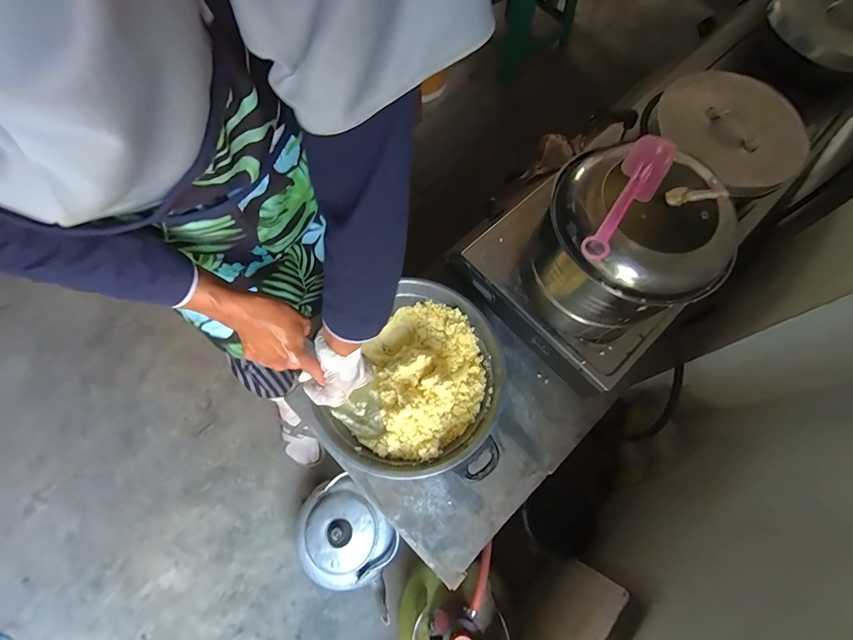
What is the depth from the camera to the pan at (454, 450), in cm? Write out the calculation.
Edge pixels: (477, 309), (362, 471)
True span across the line of sight ≈ 33.1 cm
Apparent span = √((477 - 362)² + (471 - 309)²) = 199 px
Focal length ≈ 390 px
Depth = focal length × true span / apparent span = 390 × 33.1 / 199 = 64.9 cm
